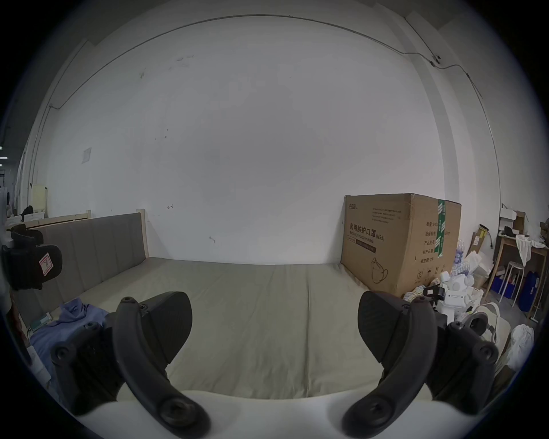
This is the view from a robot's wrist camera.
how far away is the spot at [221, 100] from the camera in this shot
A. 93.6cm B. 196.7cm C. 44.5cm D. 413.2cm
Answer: A
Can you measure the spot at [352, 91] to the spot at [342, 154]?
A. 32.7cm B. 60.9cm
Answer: B
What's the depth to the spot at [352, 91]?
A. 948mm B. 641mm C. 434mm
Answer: A
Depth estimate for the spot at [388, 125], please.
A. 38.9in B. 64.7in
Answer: A
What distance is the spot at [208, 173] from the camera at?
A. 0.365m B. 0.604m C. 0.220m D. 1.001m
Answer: D
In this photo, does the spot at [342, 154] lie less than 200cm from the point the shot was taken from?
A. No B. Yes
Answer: B
